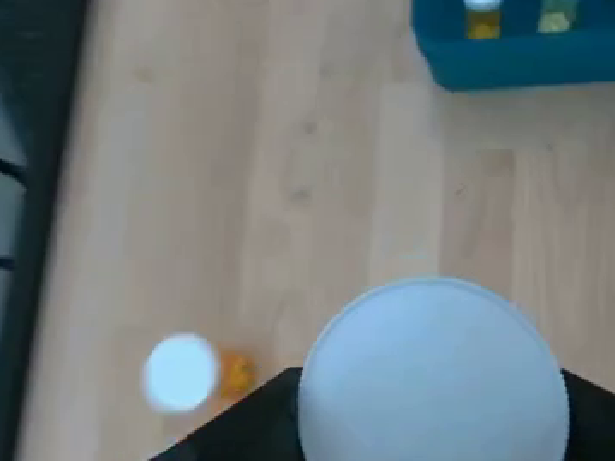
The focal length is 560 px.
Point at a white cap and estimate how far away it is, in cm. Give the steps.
Pixel: (434, 401)
Edge pixels: (298, 414), (567, 414)
Size in pixels = 567 - 298 = 269 px
Actual size ≈ 4.3 cm
Distance = focal length × actual size / size in pixels = 560 × 4.3 / 269 = 9.0 cm
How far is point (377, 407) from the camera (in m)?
0.090
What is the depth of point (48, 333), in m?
0.415
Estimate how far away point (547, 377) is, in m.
0.088
